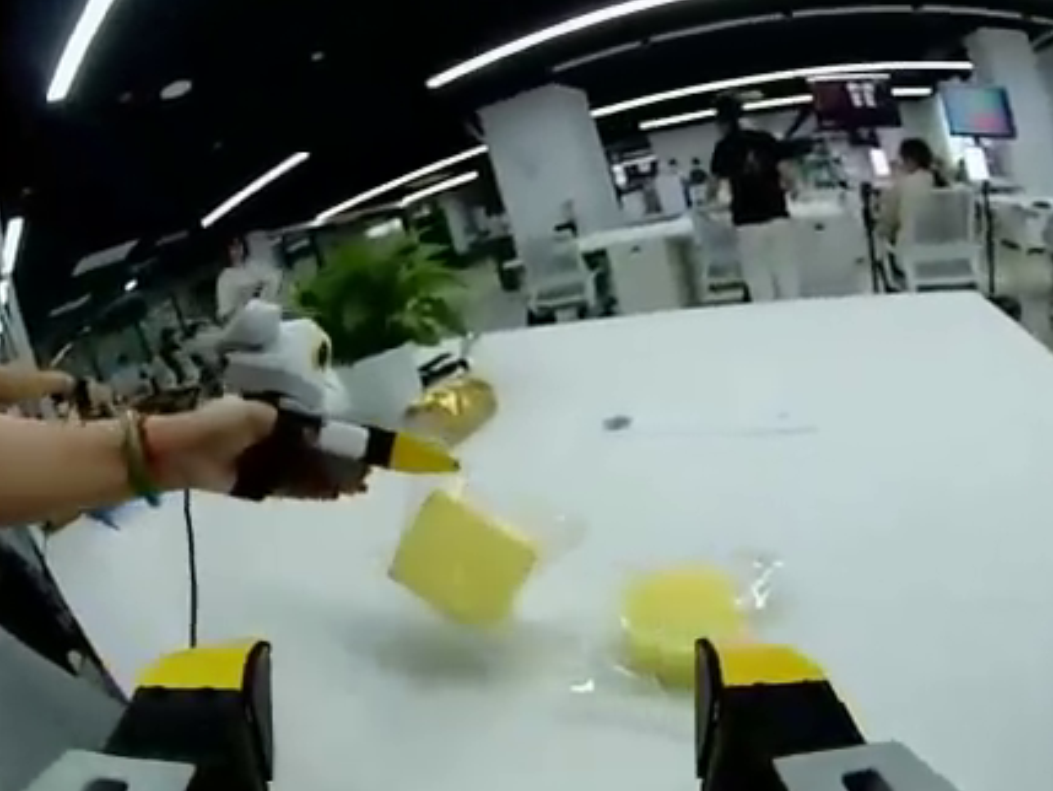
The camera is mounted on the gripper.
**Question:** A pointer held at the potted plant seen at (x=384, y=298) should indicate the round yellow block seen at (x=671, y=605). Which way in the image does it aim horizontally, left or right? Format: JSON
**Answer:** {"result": "right"}

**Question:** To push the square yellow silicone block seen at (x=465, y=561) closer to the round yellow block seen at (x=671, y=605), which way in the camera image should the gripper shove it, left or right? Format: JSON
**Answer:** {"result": "right"}

